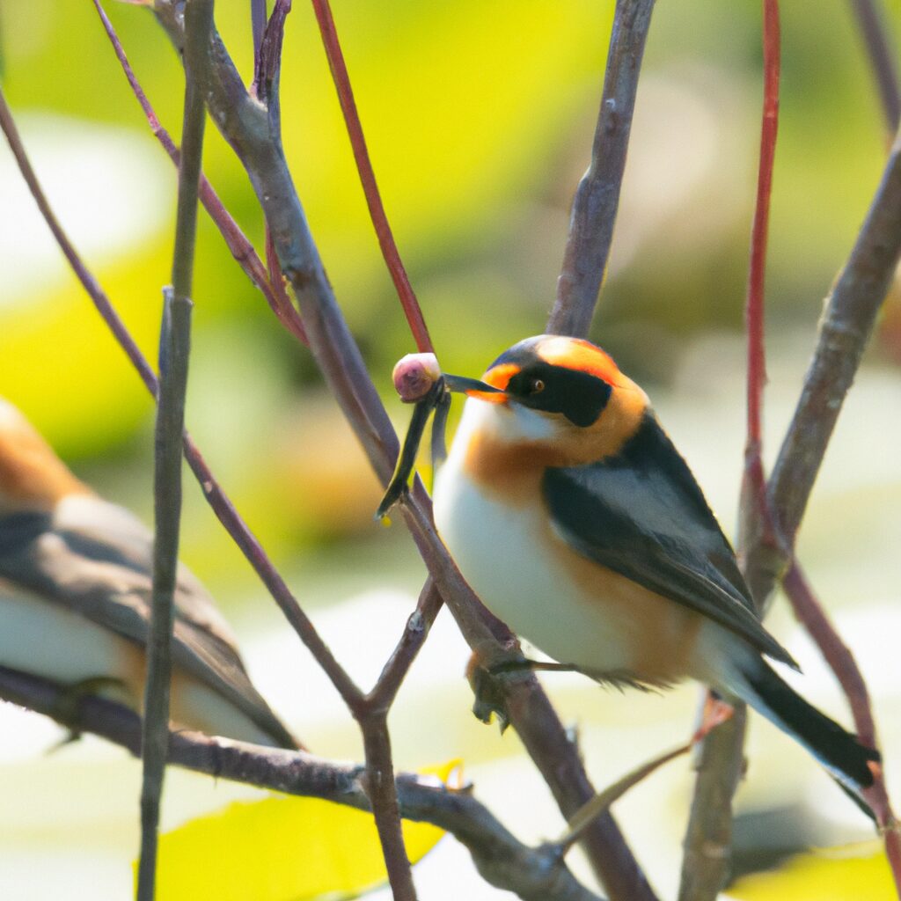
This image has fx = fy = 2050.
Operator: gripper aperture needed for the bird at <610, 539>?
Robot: about 47 mm
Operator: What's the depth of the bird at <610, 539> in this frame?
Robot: about 403 mm
